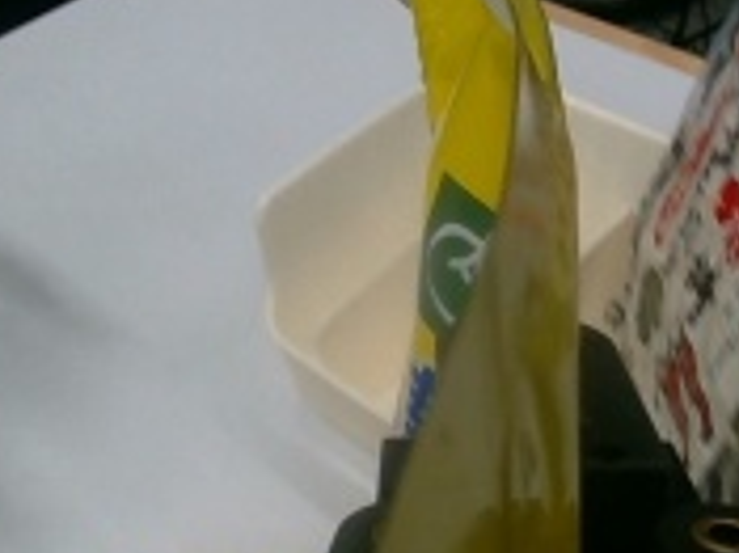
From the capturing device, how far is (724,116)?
0.879ft

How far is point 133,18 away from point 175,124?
0.433ft

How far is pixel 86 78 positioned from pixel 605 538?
1.839 feet

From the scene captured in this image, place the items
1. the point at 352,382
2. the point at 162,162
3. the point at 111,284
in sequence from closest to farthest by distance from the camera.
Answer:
the point at 352,382, the point at 111,284, the point at 162,162

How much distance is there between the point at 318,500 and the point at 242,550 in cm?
3.4

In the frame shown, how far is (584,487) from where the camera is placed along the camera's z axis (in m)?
0.078

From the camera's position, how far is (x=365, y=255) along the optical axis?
1.270 ft

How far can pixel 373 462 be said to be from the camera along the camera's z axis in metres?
0.360

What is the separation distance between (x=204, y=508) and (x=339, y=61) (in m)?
0.313

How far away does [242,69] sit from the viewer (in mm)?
576

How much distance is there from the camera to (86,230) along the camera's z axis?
483 mm

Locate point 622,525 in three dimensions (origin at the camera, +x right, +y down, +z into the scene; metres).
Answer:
(0.022, 0.022, 0.078)

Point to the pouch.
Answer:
[491, 369]

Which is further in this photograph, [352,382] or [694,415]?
[352,382]

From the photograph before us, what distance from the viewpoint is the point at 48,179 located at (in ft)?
1.688

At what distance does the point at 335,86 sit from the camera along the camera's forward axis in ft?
1.813

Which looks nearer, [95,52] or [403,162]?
[403,162]

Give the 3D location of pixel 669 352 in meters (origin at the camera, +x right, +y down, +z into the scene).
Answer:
(0.091, 0.023, 0.272)
